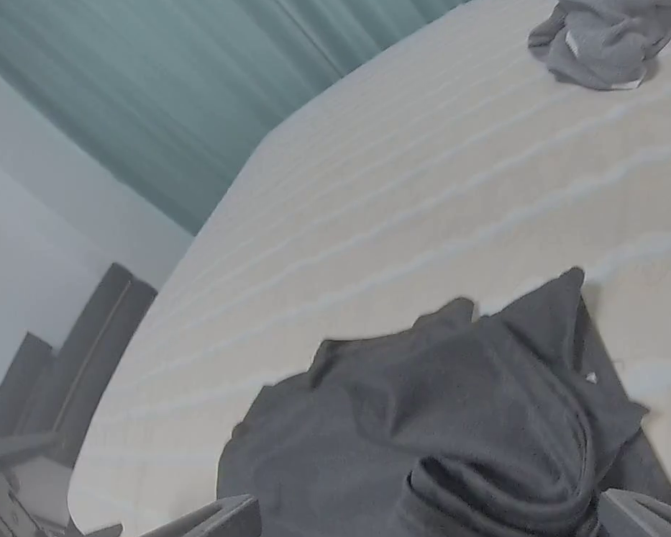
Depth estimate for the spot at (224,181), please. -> 228.9 centimeters
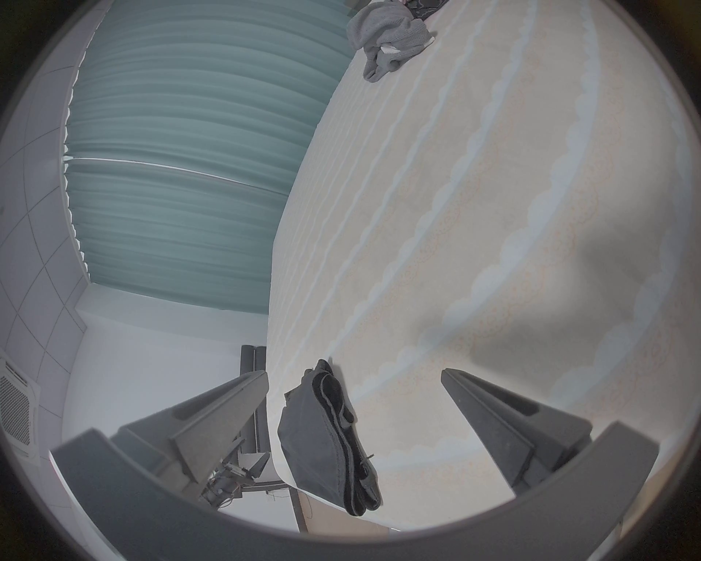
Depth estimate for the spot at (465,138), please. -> 12.2 centimeters
